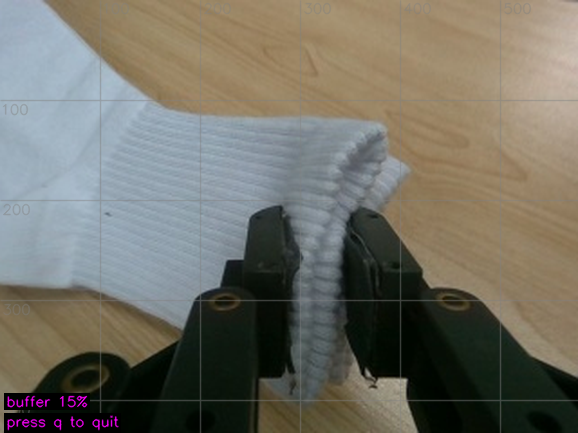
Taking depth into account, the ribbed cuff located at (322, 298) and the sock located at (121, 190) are ten centimetres apart.
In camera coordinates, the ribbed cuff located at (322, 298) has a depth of nine centimetres.
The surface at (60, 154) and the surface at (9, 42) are eight centimetres apart.
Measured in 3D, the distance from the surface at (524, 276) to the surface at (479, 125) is seven centimetres.
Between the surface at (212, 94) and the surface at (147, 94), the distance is three centimetres.
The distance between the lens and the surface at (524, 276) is fourteen centimetres.
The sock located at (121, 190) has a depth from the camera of sixteen centimetres.
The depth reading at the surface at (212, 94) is eighteen centimetres.
